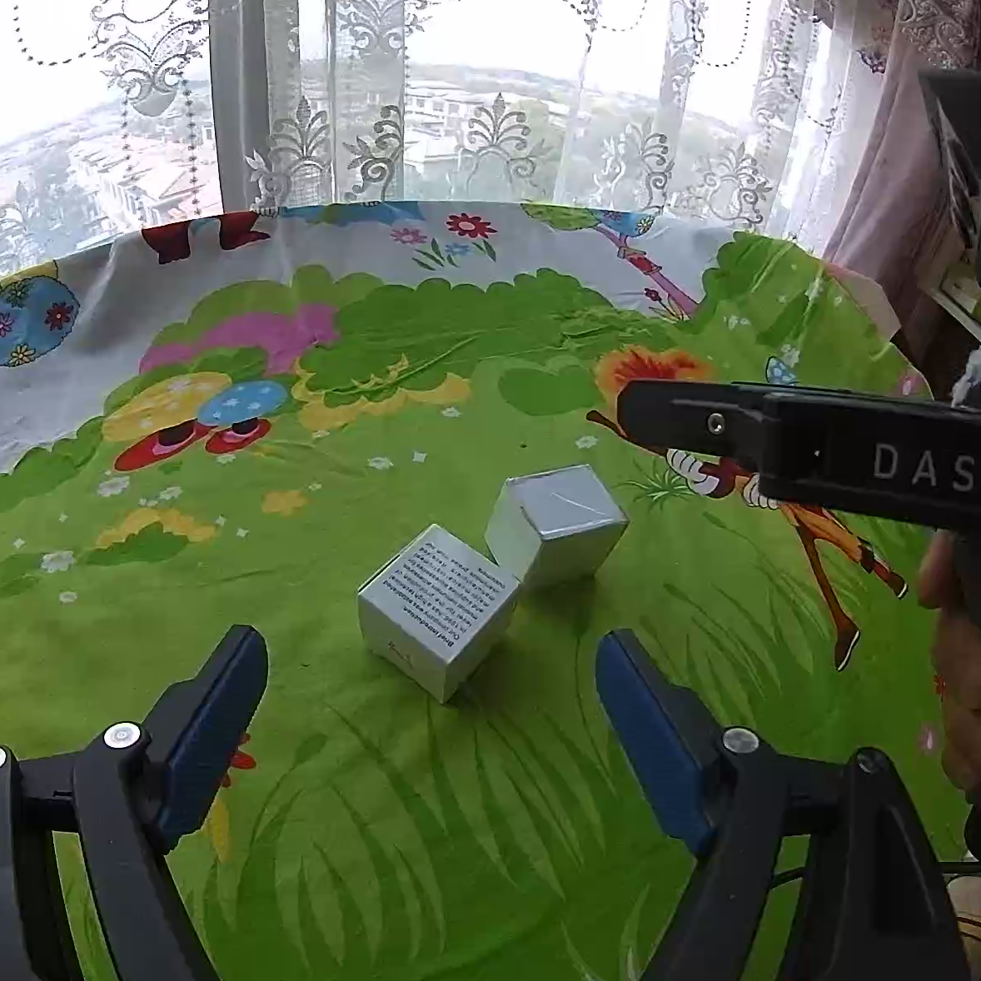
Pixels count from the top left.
Between the cartoon-printed cloth located at 139,445 and the plain box located at 555,524, the one closer to the camera is the plain box.
The real-world width of the plain box located at 555,524 is close to 59 millimeters.
